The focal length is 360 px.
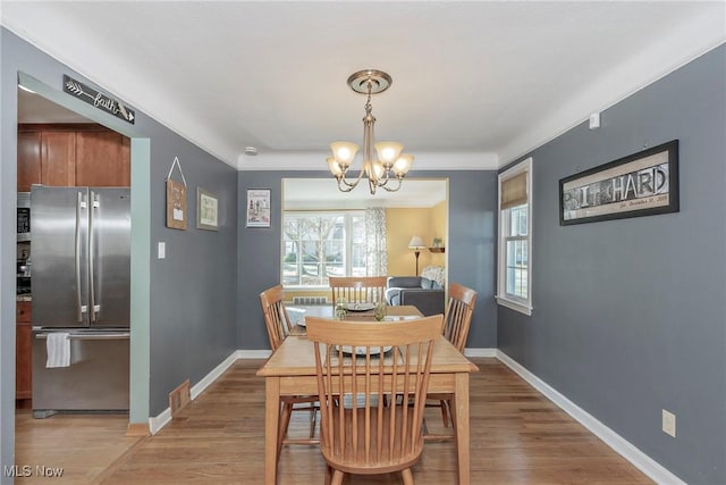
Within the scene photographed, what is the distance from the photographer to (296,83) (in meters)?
2.35

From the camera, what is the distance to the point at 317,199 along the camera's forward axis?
7.77 meters

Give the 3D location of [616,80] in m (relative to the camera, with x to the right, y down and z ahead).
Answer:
(1.55, -0.99, 2.20)

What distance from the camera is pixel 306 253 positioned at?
803 centimetres

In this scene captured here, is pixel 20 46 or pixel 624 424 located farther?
pixel 624 424

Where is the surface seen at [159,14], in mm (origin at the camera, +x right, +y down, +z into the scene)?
(-936, -1049, 1651)

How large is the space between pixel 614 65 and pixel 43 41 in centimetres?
297

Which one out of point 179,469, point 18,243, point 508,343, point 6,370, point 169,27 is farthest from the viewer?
point 508,343

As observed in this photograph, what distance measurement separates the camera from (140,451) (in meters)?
2.25

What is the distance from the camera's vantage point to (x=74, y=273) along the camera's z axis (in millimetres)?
2568

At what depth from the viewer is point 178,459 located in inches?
85.3

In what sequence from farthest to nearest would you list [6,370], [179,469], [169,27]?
[179,469]
[169,27]
[6,370]

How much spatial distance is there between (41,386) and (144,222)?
152 centimetres

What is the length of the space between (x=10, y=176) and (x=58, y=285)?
141 centimetres

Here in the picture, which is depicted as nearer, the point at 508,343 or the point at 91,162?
the point at 91,162

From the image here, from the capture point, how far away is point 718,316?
1.60 meters

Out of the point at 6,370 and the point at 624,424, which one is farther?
the point at 624,424

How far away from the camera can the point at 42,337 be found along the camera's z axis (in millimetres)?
2600

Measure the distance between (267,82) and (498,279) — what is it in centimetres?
314

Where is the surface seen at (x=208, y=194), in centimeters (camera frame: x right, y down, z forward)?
(-145, -45, 337)

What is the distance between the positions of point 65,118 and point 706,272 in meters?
4.21

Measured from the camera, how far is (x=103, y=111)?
2.01 m

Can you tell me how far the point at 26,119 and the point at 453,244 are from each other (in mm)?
4040
